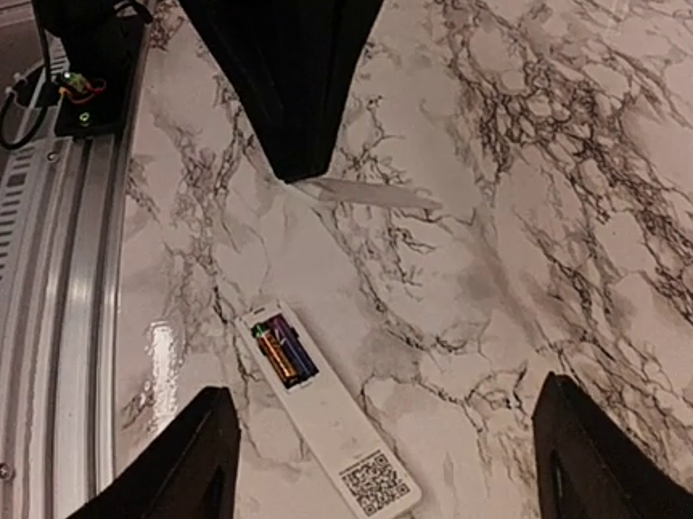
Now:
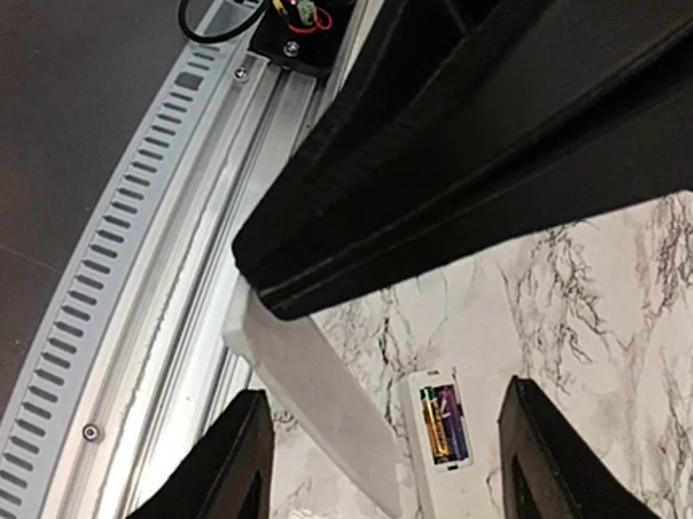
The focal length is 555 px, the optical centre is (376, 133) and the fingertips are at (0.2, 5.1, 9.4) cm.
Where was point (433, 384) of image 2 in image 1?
[261, 320]
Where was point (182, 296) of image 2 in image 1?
[47, 339]
